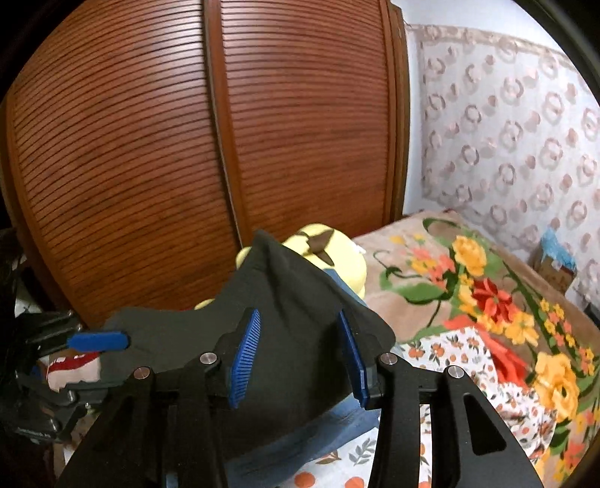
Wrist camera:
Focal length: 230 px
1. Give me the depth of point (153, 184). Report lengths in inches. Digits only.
16.9
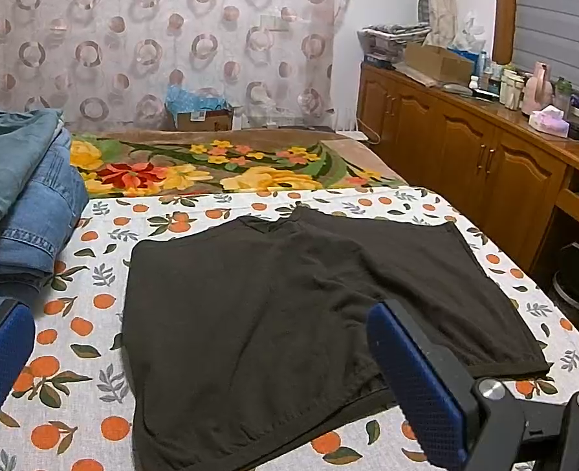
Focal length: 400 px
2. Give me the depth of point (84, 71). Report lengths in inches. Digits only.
70.0
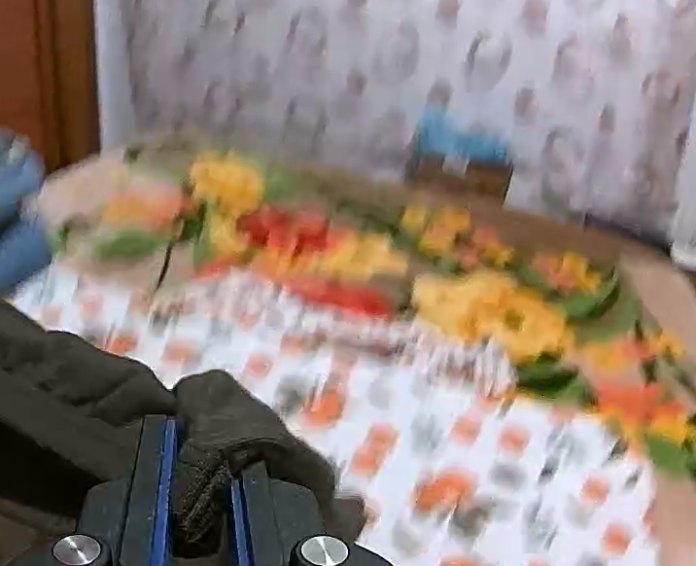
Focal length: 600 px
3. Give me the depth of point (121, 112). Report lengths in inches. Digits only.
91.8
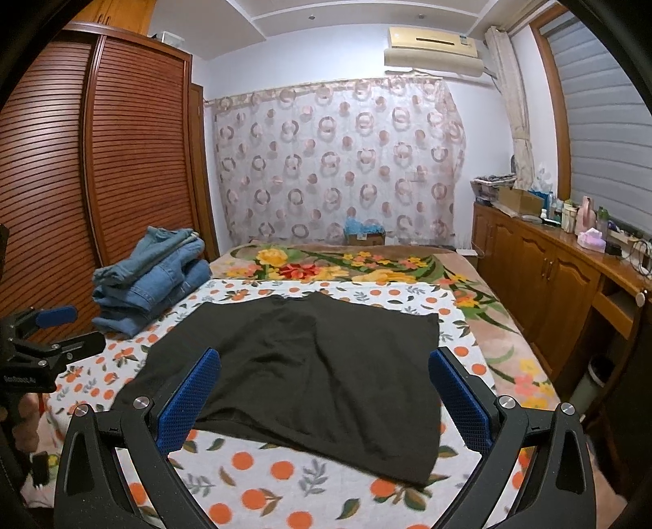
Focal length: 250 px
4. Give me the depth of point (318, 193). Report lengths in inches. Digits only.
79.0
